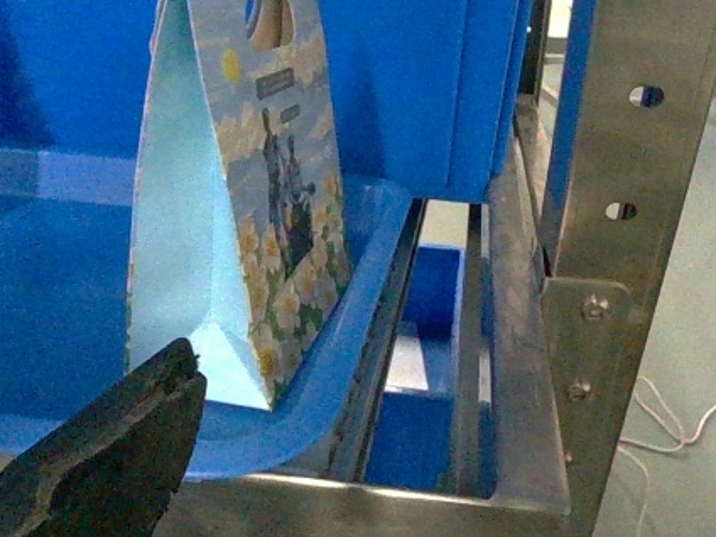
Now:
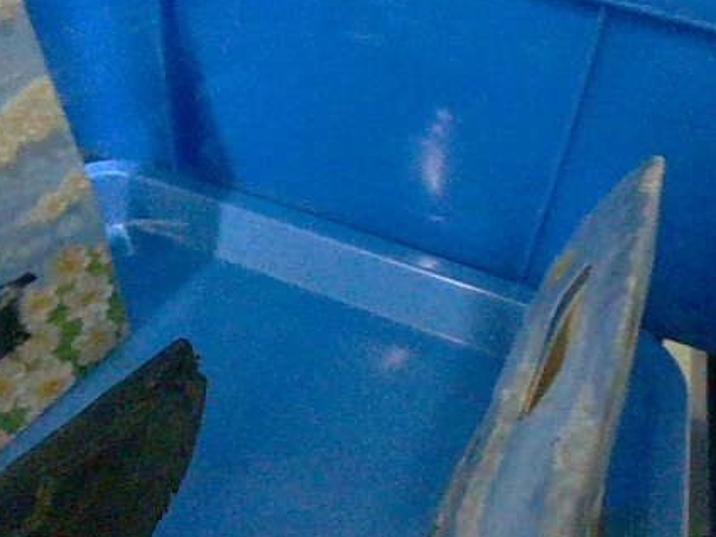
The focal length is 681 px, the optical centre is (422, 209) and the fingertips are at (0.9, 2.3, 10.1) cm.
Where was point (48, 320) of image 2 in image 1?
out of view
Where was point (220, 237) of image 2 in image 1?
[38, 181]
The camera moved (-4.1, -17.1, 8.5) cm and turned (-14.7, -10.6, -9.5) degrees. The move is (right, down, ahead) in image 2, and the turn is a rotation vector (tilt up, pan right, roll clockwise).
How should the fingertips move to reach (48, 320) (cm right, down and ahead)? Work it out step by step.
Same point in image 1: out of view, so can't triangulate
Estimated depth ≈ 25.4 cm
Right of the camera ≈ -14.1 cm
Down from the camera ≈ 4.2 cm
From the fingertips = (right, down, depth) − fingertips = (-14.1, 4.2, 25.4) − (0.9, 2.3, 10.1) = (-15.0, 1.9, 15.3) cm
Between the fingers? no
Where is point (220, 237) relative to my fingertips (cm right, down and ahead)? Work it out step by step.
Same point in image 1: (38, 181)
Lens distortion: small
Without the rotation = (38, 181) rotated by (14.7, 10.6, 9.5) degrees = (198, -42)
Shift in y = -42 − 237 = -279 px
Pixels from centre = -42 − 209 = -251 px
Depth = (focal length × move down − pixels from centre × move ahead) ÷ shift = (681 × (-17.1) − (-251) × 8.5) ÷ (-279) = (-11645.1 − (-2133.5)) ÷ (-279) = -9511.6 ÷ (-279) = 34.1 cm
Right of the camera = (x − centre x) × depth ÷ focal length = (220 − 422) × 34.1 ÷ 681 = -10.1 cm
Down from the camera = (y − centre y) × depth ÷ focal length = (237 − 209) × 34.1 ÷ 681 = 1.4 cm
From the fingertips = (right, down, depth) − fingertips = (-10.1, 1.4, 34.1) − (0.9, 2.3, 10.1) = (-11.0, -0.9, 24.0) cm
Between the fingers? no
